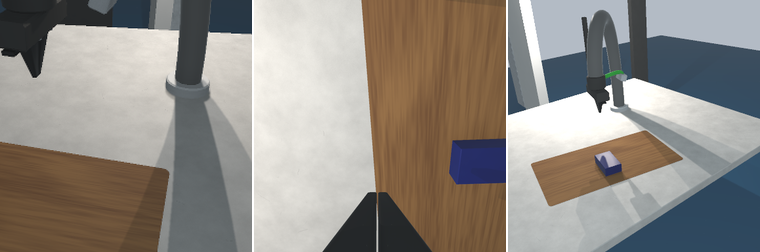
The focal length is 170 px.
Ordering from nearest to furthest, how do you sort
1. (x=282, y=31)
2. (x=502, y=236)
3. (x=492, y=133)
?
(x=282, y=31) → (x=492, y=133) → (x=502, y=236)

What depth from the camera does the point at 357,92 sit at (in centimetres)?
24.1

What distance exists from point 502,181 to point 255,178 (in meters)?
0.387

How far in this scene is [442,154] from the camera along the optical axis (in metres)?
0.271

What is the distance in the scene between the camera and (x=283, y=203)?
303 millimetres

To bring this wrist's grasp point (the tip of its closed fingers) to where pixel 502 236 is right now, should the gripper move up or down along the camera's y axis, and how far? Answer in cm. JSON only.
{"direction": "down", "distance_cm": 15.6}

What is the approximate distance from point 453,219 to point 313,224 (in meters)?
0.257

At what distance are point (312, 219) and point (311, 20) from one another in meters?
0.322

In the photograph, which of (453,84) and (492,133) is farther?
(492,133)

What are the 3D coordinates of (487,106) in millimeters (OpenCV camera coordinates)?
(155, -27, 246)

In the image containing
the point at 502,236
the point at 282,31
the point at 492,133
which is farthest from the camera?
the point at 502,236

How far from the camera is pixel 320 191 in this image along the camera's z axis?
295 millimetres

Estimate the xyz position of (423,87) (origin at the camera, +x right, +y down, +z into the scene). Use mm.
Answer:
(60, -53, 238)

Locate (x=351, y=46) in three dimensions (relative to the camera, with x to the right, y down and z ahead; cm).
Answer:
(-3.6, -10.3, 22.2)

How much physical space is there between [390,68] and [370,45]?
3.9 cm

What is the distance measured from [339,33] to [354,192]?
24.3 cm

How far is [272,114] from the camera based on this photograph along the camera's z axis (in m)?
0.251

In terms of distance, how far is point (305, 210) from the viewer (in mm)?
307

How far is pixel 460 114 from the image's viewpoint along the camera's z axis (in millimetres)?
250

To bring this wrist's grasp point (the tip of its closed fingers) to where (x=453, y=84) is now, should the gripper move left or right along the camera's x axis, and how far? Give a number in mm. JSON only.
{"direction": "right", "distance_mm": 103}

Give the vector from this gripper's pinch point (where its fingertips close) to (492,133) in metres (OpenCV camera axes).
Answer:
(0.172, -0.041, 0.129)

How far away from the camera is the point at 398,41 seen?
0.720 ft

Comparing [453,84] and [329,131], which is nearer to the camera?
[453,84]

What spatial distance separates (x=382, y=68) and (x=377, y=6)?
0.235ft

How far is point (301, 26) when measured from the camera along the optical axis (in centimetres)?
21.5

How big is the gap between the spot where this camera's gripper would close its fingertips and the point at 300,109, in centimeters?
18.0

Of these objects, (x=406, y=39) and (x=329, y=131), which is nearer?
(x=406, y=39)
